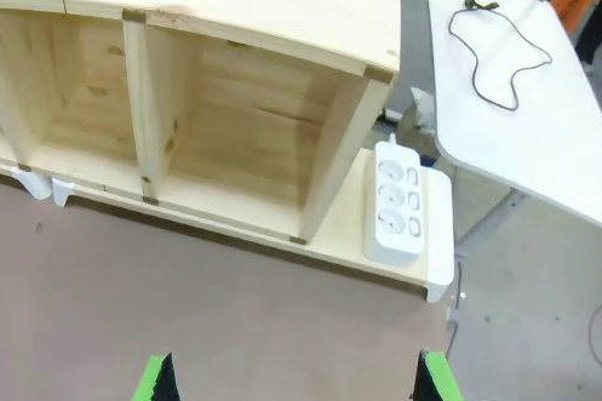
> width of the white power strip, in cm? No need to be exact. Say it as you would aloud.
Eight centimetres.
